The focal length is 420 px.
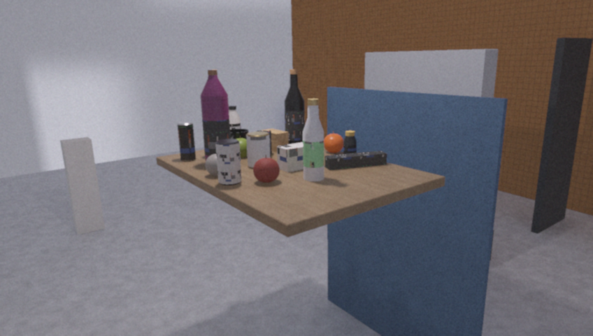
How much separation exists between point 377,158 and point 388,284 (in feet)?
2.562

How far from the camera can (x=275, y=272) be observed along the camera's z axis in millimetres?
2559

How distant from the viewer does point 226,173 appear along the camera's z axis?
1.155 metres

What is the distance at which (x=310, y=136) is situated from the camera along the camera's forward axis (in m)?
1.158

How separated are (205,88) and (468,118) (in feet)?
2.910

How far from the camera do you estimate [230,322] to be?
6.848ft

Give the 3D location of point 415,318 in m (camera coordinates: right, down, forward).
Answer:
(0.506, 0.641, 1.773)

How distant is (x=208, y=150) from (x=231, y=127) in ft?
0.971

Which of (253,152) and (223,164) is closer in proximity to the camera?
(223,164)

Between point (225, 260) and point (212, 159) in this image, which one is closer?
point (212, 159)

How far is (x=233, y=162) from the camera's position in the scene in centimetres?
115.3

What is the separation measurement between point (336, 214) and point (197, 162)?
64.8cm

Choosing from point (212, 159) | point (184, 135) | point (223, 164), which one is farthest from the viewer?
point (184, 135)

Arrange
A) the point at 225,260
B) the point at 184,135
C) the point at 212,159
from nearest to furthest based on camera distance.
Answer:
the point at 212,159, the point at 184,135, the point at 225,260

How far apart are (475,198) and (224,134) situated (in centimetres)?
89.0

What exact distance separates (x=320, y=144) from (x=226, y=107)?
0.359 m

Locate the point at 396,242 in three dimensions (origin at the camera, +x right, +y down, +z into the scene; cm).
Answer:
(43.1, 32.0, 178.2)

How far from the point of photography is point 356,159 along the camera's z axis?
51.82 inches

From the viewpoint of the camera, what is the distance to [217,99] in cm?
130.4

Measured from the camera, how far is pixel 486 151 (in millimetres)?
1387

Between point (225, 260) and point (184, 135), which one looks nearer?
point (184, 135)

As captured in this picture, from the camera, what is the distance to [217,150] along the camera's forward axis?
1.152 m

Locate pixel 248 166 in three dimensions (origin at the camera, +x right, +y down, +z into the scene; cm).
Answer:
(-15.7, -0.3, 136.3)
